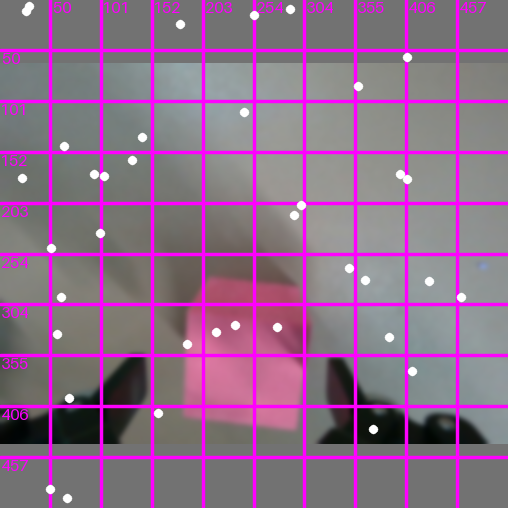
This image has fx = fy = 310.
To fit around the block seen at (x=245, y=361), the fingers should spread 5.8 cm.
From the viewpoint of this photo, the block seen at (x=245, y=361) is 14.8 cm away.
